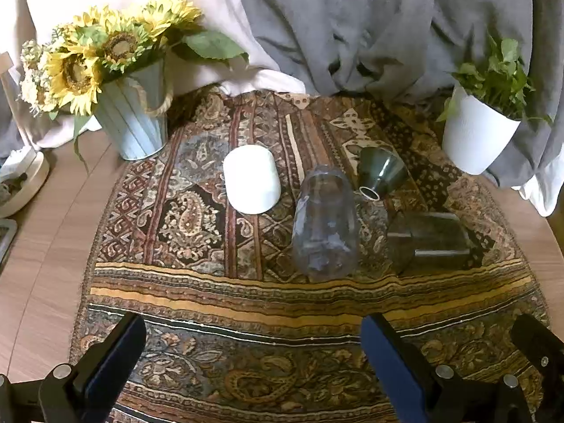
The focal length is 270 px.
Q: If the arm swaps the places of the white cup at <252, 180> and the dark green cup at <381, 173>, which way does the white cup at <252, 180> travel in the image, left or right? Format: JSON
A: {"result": "right"}
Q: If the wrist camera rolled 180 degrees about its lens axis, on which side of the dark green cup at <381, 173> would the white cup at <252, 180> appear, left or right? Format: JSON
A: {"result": "right"}
